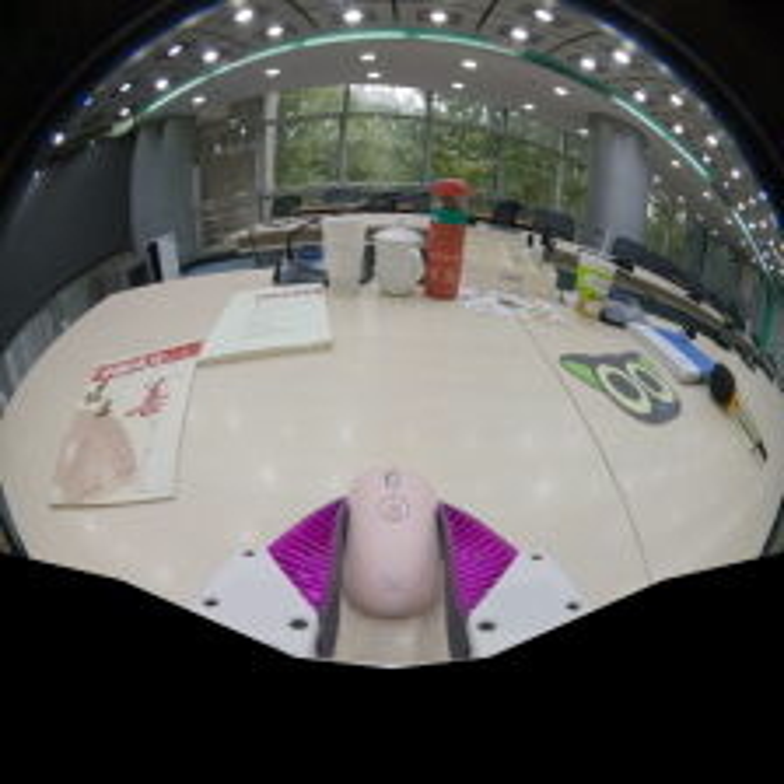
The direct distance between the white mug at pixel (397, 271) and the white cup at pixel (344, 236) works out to 109 millimeters.
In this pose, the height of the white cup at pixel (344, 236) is 132 millimeters.
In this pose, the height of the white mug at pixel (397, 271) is 86 millimeters.
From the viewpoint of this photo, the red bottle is 430 millimeters away.
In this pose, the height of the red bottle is 206 millimeters.
